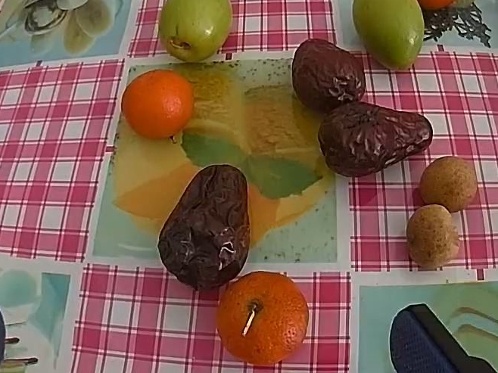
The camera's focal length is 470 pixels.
When the dark brown fruit @ 204,234 is moved to the small orange @ 157,101, is the motion up or down in the image?
=> up
Considering only the image's vertical axis, to reach the green fruit @ 389,19, which way does the small orange @ 157,101 need to move?
=> up
Keeping the camera still, which direction would the small orange @ 157,101 have to move to be centred left-to-right in the image? Answer left or right.
=> right
Check this for me: is the small orange @ 157,101 wider than 17 mm? Write 1 for yes and 0 for no.
=> 1
Compared to the green fruit @ 389,19, is the small orange @ 157,101 more to the left or to the right in this photo?
=> left
Getting the dark brown fruit @ 204,234 to the green fruit @ 389,19 means moving it which way on screen, right or left?
=> right
Is the dark brown fruit @ 204,234 less than 80 mm wide? Write 1 for yes and 0 for no.
=> 1
